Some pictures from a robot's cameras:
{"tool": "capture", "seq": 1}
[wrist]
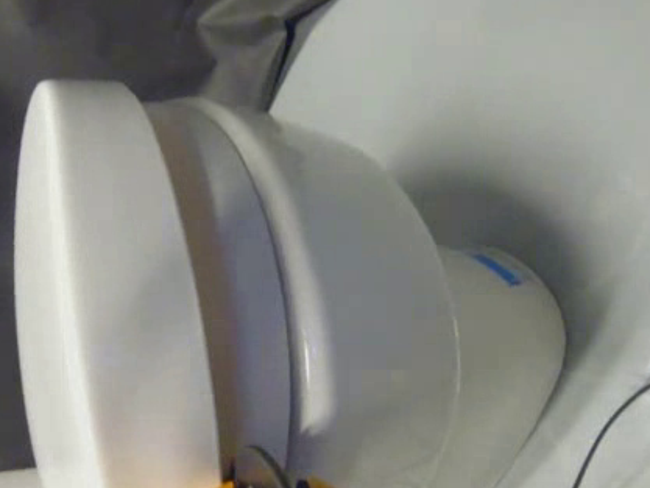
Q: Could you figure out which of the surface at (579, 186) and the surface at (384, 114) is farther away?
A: the surface at (384, 114)
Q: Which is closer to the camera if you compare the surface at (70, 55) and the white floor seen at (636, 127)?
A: the white floor seen at (636, 127)
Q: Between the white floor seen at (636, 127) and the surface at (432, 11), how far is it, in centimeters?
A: approx. 35.8 cm
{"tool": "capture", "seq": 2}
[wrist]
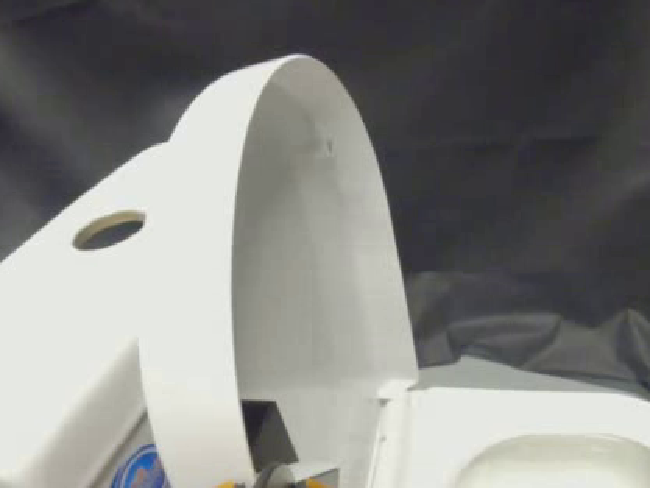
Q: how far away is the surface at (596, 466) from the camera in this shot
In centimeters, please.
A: approx. 45.1 cm
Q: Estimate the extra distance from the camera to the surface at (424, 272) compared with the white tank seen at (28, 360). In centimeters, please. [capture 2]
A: approx. 88.9 cm
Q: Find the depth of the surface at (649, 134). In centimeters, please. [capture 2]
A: approx. 78.7 cm
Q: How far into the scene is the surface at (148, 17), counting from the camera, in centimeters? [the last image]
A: approx. 72.8 cm
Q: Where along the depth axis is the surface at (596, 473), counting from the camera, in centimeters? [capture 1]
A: approx. 38.6 cm
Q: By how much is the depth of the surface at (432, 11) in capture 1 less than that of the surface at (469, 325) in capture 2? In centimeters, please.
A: 51.6 cm
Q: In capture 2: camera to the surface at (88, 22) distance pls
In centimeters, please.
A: approx. 72.2 cm
